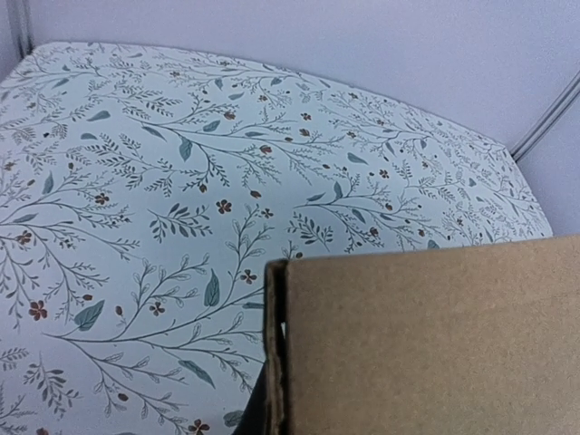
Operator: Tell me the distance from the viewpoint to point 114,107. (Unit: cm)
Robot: 34.6
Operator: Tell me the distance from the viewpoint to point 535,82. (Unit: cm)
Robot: 52.2
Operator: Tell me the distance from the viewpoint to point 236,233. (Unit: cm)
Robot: 29.9
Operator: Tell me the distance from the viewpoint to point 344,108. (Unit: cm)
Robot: 49.4
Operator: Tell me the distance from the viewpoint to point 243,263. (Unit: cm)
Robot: 28.3
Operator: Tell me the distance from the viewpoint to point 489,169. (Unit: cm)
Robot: 56.3
